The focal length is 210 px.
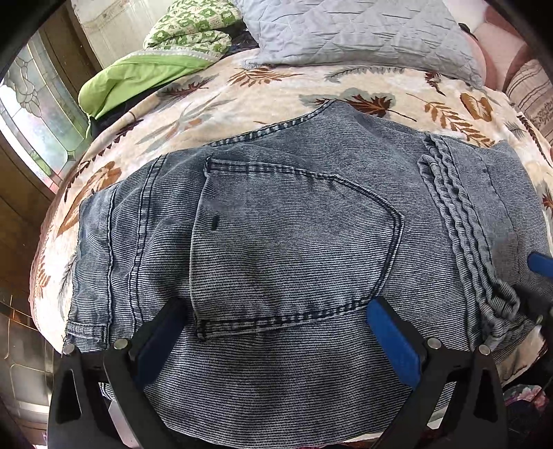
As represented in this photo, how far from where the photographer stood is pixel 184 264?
10.1 centimetres

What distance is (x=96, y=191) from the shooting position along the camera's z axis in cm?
22.4

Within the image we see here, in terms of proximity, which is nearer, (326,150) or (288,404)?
(288,404)

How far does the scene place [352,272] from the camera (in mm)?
106

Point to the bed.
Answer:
(241, 93)

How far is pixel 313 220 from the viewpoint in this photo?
123mm

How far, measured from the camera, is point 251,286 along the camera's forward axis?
0.098m

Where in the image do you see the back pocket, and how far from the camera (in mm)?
(286, 241), 113 mm

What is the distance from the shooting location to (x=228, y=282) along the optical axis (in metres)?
0.097

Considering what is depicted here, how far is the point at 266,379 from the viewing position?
82mm

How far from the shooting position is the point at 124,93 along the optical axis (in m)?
0.325

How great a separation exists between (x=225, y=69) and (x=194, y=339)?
539 millimetres

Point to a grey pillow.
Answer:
(352, 31)

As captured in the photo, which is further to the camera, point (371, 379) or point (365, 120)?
point (365, 120)

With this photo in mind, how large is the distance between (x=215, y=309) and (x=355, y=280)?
0.235 ft

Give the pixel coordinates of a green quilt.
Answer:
[162, 51]

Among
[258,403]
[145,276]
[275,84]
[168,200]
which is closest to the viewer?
[258,403]

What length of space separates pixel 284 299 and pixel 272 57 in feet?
1.542

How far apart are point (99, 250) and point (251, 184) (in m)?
0.129

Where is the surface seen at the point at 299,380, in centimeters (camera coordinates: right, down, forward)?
(1.1, 6.6, 8.2)

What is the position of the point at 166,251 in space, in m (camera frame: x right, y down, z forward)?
(-0.059, 0.007, 0.104)
